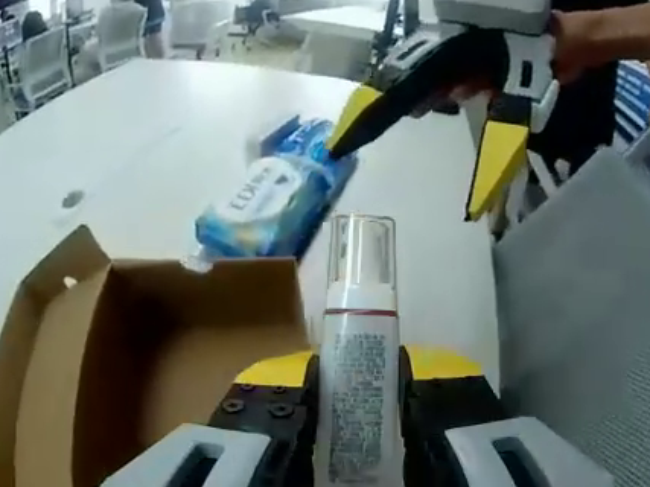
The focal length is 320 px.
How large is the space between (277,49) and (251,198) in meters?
4.107

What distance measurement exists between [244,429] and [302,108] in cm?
67.1

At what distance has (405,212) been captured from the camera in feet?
1.426

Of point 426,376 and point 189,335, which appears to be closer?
point 426,376

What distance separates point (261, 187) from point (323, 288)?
0.123 m

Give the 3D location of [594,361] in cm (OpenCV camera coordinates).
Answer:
(24.7, 12.1, 20.8)

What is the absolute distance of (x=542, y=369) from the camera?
0.257 m

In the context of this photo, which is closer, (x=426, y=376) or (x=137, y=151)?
(x=426, y=376)

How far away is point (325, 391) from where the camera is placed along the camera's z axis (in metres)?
0.103

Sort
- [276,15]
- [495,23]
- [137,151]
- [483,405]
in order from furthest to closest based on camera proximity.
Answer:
[276,15] → [137,151] → [495,23] → [483,405]

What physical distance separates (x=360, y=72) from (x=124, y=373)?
2.365m

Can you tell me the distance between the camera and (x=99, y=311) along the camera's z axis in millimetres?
191

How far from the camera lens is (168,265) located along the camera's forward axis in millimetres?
224

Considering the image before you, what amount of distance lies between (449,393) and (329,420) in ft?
0.137

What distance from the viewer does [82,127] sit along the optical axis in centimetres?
53.7

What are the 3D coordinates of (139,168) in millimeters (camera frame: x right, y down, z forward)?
(-302, -112, 449)

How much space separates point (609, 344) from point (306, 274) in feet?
1.053

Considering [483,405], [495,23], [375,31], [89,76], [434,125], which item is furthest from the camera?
[89,76]

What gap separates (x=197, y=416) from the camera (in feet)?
0.735

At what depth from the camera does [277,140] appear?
436mm

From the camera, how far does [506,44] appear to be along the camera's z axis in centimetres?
14.5

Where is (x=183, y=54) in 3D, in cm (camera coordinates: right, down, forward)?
(-161.8, -202.7, 286.8)

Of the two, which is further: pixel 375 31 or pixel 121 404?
pixel 375 31
